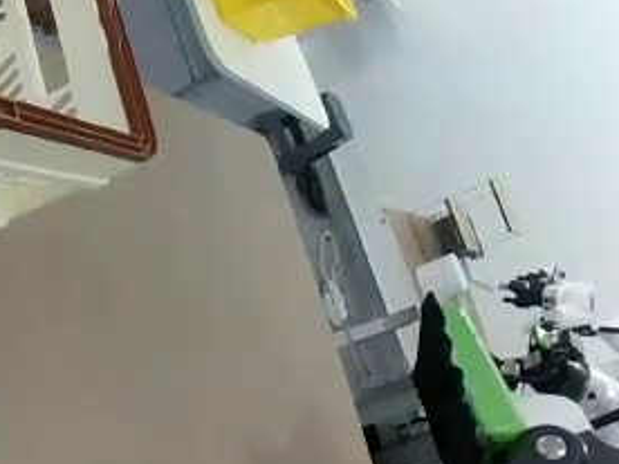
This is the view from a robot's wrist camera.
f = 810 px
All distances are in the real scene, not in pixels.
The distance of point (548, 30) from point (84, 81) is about 170.6in.
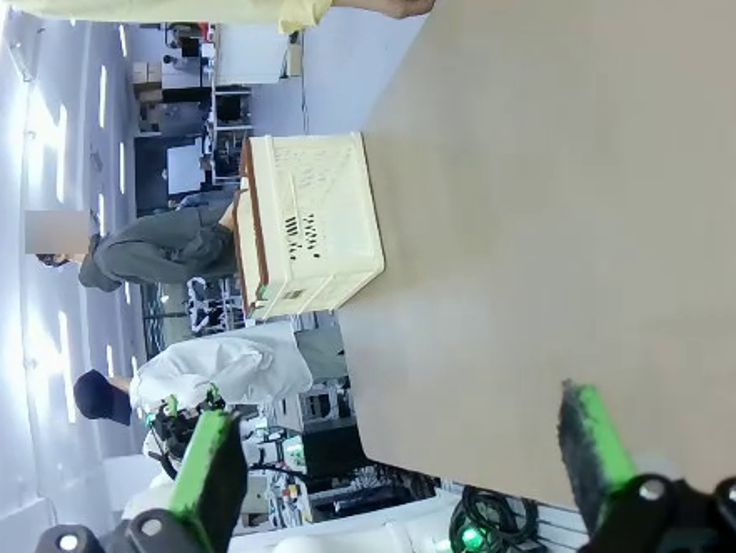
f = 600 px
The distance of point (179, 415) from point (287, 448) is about 80.7in.
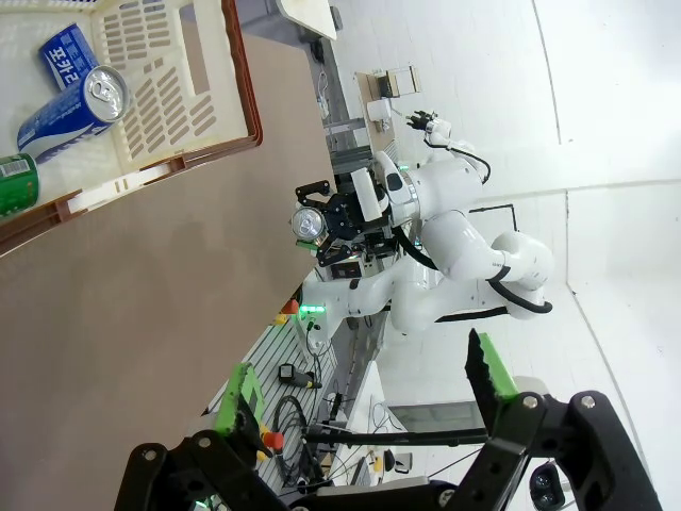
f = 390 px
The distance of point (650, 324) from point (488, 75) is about 132.8in.
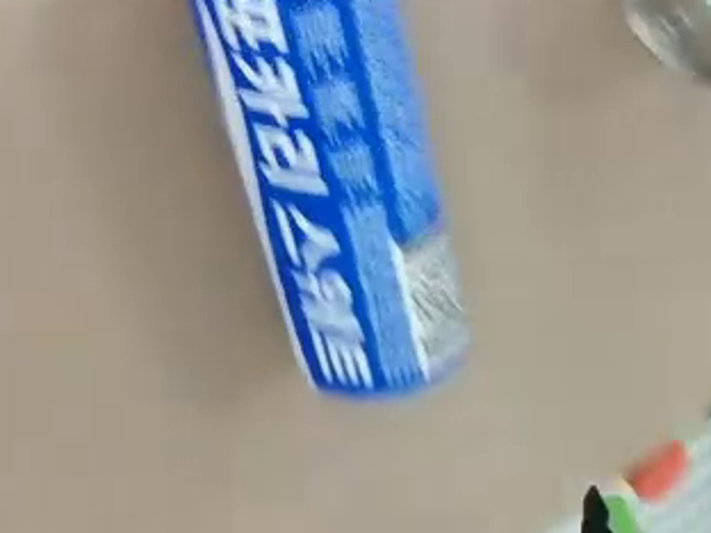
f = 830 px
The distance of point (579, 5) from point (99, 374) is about 7.9in.
